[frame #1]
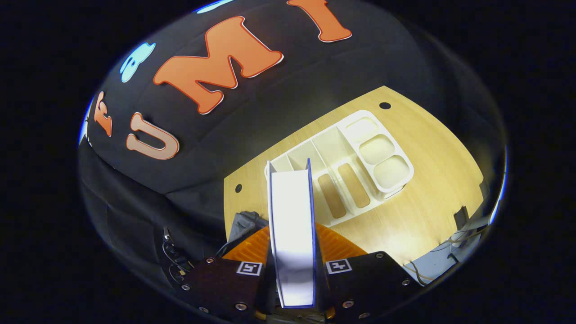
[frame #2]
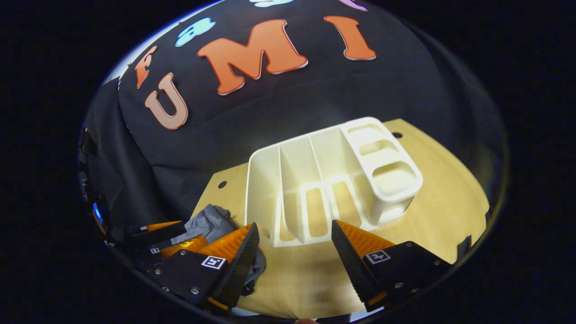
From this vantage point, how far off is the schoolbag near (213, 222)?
0.373 meters
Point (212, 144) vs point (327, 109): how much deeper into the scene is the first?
0.116 meters
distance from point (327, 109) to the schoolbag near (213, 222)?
0.604 meters
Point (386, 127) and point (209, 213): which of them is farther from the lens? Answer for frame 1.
point (209, 213)
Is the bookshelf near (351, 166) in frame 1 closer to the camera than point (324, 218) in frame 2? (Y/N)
N
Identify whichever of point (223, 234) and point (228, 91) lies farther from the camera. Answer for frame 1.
point (223, 234)
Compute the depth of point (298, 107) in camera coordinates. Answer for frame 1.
0.533 meters
